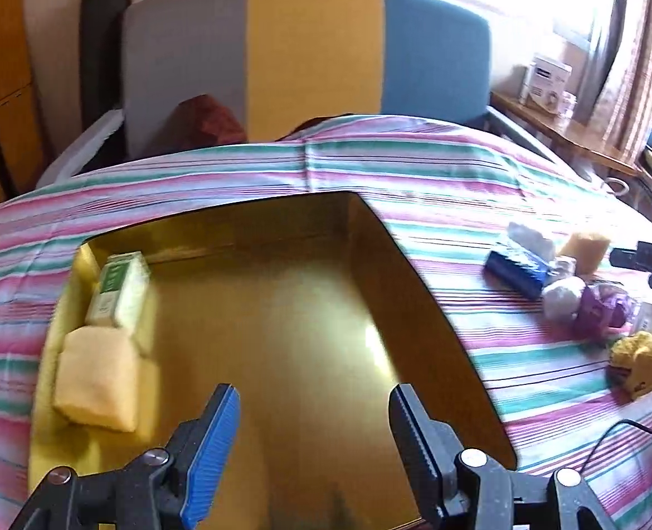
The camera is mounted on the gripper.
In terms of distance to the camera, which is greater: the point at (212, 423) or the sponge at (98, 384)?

The sponge at (98, 384), I'd say.

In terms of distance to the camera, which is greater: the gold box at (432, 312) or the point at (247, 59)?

The point at (247, 59), I'd say.

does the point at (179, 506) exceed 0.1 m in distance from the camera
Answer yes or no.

no

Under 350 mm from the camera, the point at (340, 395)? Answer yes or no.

yes

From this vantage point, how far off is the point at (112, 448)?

Somewhere near 17.7 cm.

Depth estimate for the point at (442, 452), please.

7.4 cm, roughly.

